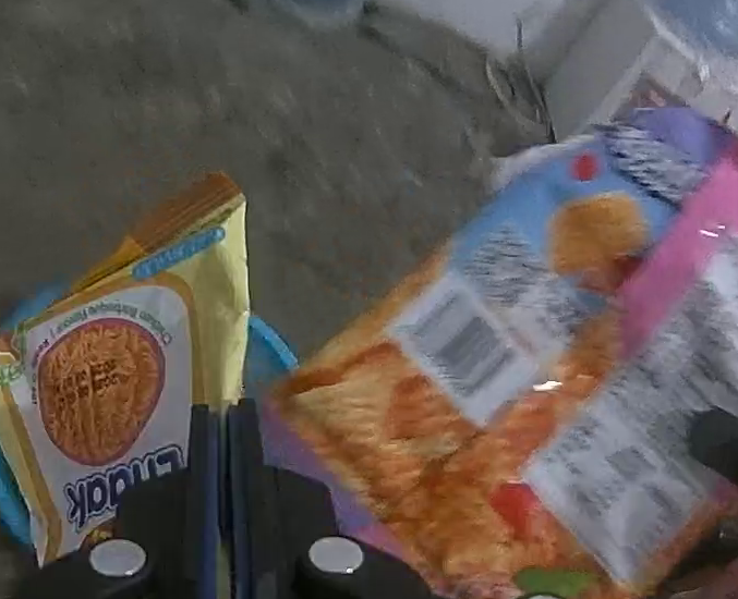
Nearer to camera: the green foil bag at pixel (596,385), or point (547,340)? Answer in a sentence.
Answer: I'd need a view that shows the green foil bag, and this one doesn't.
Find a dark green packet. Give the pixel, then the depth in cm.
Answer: I can't see the dark green packet here.
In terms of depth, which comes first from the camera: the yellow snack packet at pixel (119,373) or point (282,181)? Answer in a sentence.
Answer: Looking at the yellow snack packet at pixel (119,373) and point (282,181), the camera sits closer to the yellow snack packet at pixel (119,373).
